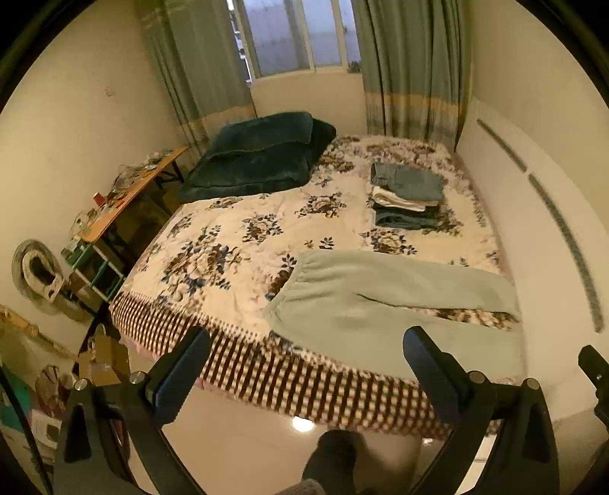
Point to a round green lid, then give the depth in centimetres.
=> round green lid not found
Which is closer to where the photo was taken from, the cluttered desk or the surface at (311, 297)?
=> the surface at (311, 297)
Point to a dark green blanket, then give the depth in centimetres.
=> (255, 160), 135 centimeters
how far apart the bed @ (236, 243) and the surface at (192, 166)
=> roughly 206 centimeters
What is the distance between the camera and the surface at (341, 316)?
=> roughly 74 centimeters
